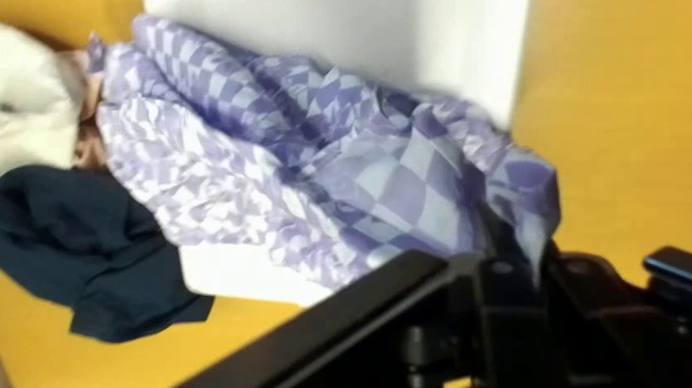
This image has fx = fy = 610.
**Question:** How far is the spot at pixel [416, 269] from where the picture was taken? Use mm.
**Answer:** Roughly 127 millimeters.

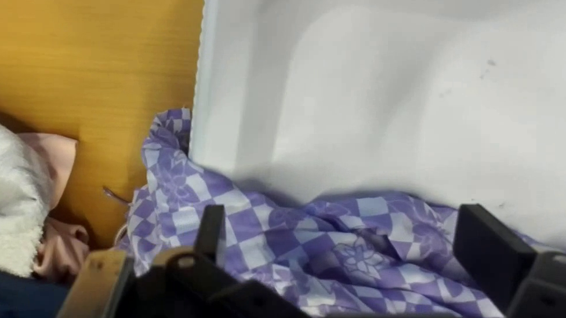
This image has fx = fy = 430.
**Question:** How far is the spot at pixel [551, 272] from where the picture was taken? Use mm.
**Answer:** Roughly 105 millimeters.

